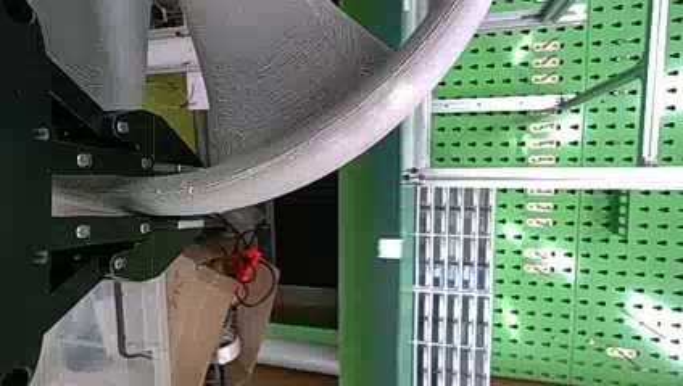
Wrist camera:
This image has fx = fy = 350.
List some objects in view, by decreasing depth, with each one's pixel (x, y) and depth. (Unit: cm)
- green metal pegboard: [533, 314], 113.4 cm
- green metal pegboard: [629, 314], 107.3 cm
- green metal pegboard: [614, 39], 103.2 cm
- metal grate: [455, 238], 101.8 cm
- red clamp: [244, 266], 82.9 cm
- clear plastic bin: [116, 335], 76.8 cm
- cardboard box: [200, 295], 74.9 cm

